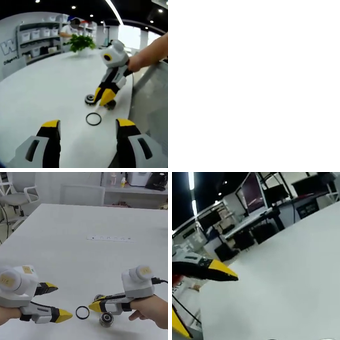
nearest pick (the point at (262, 282), the point at (258, 201)) ... the point at (262, 282)
camera-to-point at (208, 285) distance ... 477 mm
depth to the point at (329, 329) ... 130 mm
the point at (295, 263) compared to the point at (220, 286), nearer ... the point at (295, 263)
range to the point at (228, 295) ... 332 mm
distance the point at (295, 263) to the point at (329, 329) ... 194 mm
